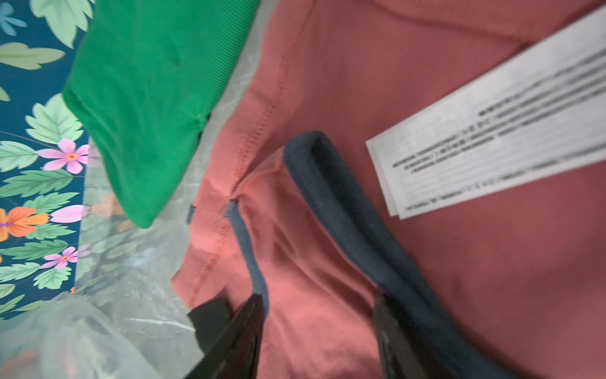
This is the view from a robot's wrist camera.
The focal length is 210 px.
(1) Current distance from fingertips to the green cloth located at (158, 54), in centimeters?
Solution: 20 centimeters away.
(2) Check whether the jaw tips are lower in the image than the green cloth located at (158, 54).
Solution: Yes.
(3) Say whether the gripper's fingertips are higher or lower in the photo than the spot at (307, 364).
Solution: In the photo, the gripper's fingertips appear higher than the spot at (307, 364).
